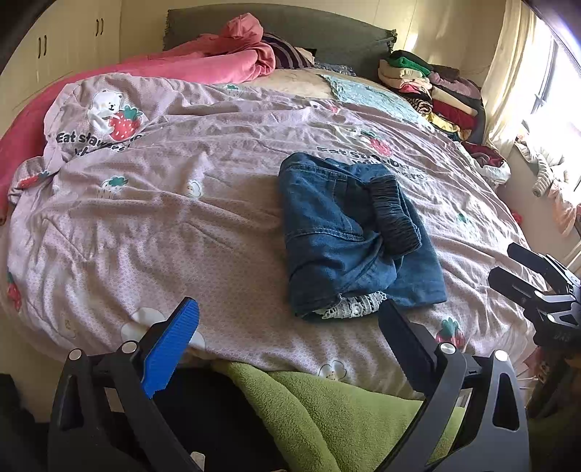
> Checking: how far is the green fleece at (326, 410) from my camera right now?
0.125 metres.
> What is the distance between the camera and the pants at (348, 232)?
0.198 metres.
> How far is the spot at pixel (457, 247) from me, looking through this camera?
0.266 metres.
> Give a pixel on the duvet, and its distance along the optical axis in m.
(181, 218), 0.214 metres
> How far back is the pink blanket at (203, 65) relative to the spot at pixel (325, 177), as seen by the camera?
0.307 metres.
